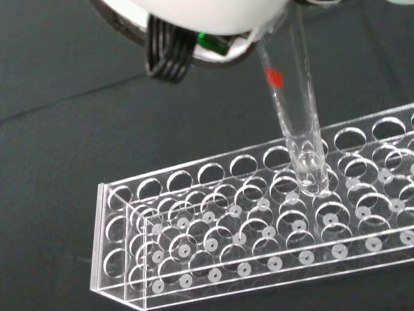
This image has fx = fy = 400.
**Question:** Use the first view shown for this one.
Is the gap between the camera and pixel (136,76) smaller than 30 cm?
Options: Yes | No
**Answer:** No

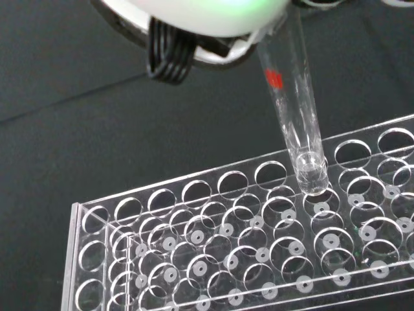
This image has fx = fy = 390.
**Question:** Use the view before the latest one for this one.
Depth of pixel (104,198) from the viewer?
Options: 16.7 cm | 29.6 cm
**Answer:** 29.6 cm

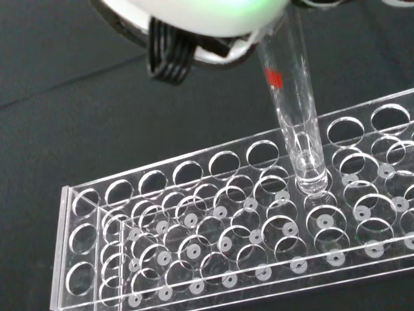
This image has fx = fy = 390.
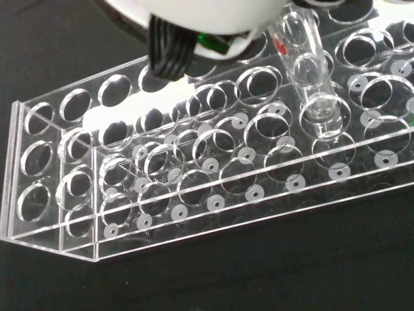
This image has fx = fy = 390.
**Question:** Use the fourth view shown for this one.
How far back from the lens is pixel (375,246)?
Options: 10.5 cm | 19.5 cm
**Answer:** 19.5 cm

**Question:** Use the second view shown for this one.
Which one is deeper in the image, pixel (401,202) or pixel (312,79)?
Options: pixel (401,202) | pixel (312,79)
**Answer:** pixel (312,79)

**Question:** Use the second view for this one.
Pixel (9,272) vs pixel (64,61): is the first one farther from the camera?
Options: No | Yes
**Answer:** No

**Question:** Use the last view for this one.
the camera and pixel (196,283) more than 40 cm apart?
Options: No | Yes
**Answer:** No

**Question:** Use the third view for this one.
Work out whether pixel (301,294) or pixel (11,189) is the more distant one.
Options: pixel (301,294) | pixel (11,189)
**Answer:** pixel (11,189)

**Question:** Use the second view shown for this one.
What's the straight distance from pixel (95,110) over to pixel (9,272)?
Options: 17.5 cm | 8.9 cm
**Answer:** 17.5 cm

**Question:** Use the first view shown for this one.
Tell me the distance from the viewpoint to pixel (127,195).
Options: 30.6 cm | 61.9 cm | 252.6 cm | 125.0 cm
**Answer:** 30.6 cm

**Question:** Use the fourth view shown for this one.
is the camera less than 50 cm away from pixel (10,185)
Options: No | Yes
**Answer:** Yes

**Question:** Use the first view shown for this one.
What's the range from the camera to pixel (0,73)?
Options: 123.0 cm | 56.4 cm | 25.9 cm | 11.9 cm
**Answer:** 56.4 cm

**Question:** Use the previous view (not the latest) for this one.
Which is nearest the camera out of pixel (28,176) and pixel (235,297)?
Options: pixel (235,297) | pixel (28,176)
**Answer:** pixel (235,297)

